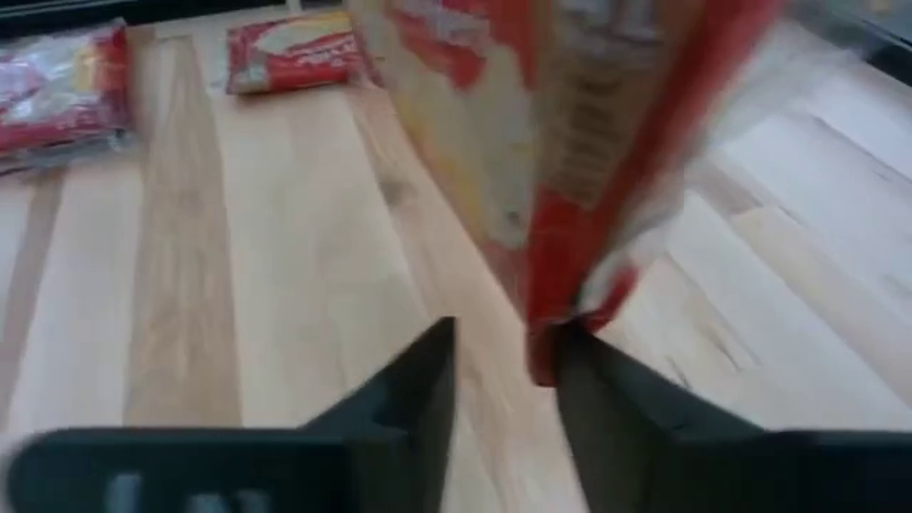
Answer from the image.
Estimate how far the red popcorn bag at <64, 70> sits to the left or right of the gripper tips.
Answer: 289 mm left
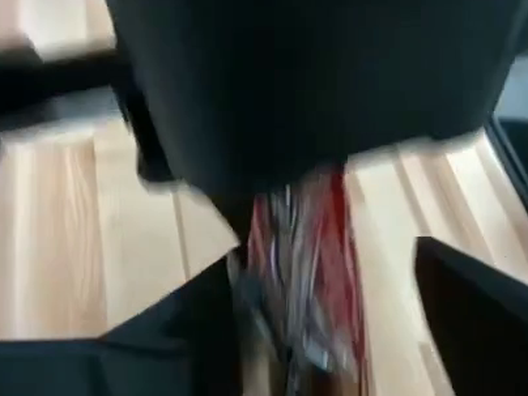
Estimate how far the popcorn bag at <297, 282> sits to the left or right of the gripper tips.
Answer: 11 mm left
